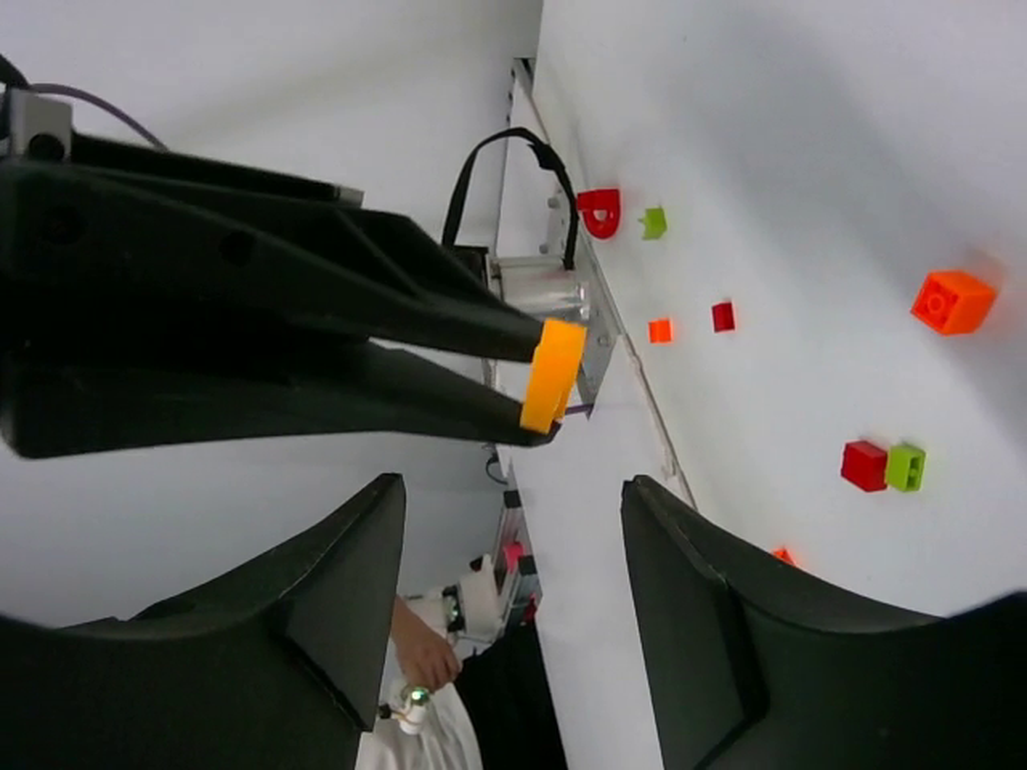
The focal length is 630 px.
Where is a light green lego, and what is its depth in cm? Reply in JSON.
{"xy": [904, 472], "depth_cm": 23.8}
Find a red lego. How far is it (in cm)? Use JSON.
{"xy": [864, 461], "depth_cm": 25.5}
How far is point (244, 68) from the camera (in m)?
0.703
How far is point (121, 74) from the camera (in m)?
0.681
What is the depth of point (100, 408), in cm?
13.9
